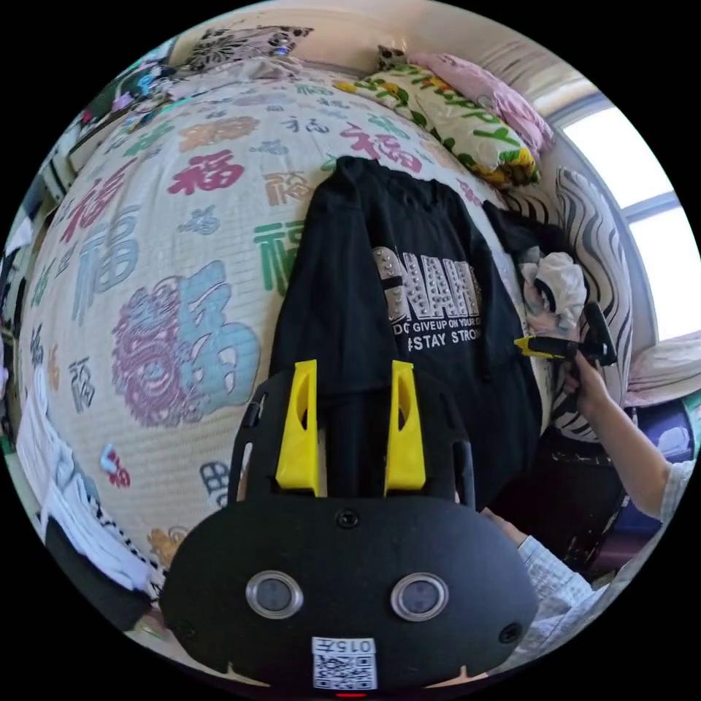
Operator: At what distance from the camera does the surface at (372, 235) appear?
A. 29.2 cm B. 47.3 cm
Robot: A.
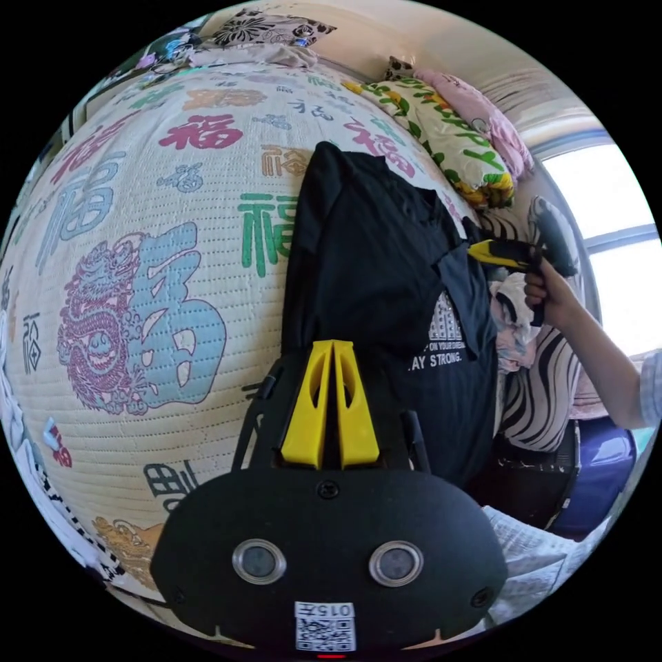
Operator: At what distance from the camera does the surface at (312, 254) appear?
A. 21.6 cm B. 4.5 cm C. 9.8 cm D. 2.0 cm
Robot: A.
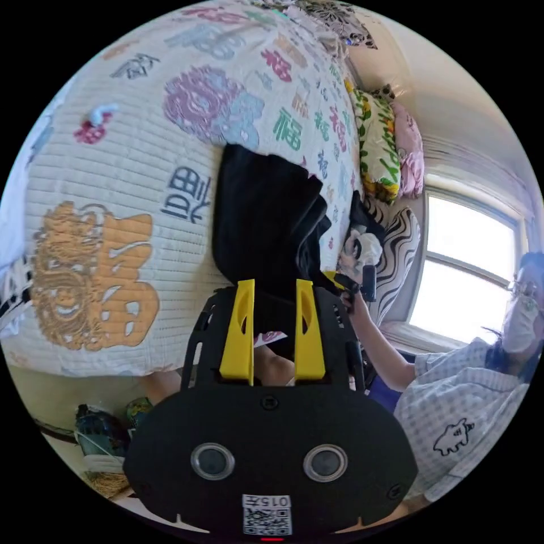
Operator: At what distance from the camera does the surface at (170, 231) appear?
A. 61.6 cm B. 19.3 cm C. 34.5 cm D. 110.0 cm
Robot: B.
